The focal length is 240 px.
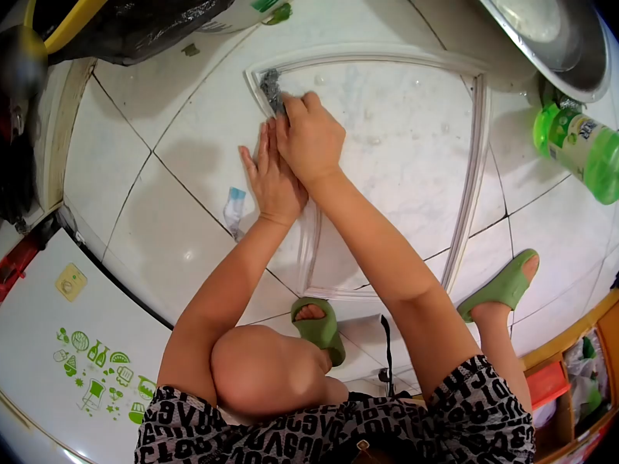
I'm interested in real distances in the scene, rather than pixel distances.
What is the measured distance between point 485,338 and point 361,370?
0.53 meters

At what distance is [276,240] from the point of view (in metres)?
0.38

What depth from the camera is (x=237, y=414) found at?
20.4cm

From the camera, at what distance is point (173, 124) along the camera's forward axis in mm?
340

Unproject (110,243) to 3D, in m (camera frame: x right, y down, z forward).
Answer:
(-0.645, 0.040, 0.573)

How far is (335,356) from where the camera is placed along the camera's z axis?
57.7 centimetres

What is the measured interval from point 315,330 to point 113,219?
63.4 centimetres

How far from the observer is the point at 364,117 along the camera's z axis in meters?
0.31

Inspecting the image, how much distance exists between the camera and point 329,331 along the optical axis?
0.55m

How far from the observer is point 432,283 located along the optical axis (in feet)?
0.85

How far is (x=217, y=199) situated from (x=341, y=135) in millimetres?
263

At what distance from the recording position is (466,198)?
34.5 centimetres

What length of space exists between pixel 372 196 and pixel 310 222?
0.12 m

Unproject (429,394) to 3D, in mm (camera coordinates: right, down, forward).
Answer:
(127, 170, 184)

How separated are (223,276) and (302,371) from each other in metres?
0.17

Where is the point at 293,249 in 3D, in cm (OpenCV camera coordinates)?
(-3.1, 3.5, 47.2)

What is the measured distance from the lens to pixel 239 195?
41.3 cm
